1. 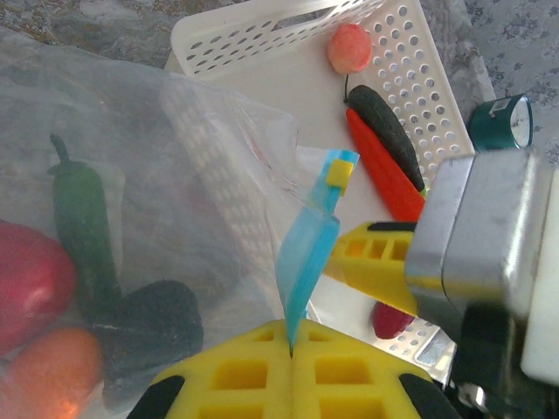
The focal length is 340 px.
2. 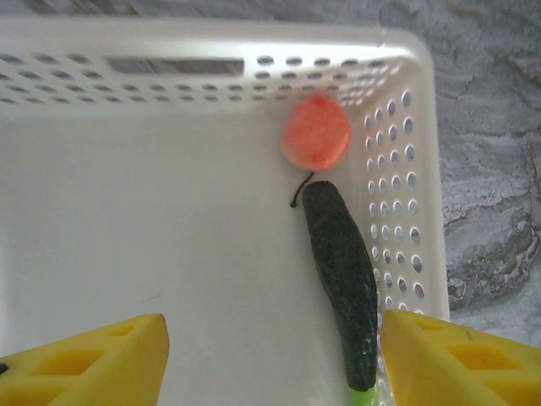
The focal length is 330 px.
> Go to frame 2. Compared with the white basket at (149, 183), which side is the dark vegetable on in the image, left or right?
Right
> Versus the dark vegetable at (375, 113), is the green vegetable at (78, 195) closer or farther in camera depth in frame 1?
Closer
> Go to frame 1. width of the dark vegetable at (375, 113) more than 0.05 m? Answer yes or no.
No
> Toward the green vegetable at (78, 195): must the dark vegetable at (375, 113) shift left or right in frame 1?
Left
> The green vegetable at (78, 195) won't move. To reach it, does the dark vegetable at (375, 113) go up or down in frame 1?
Down
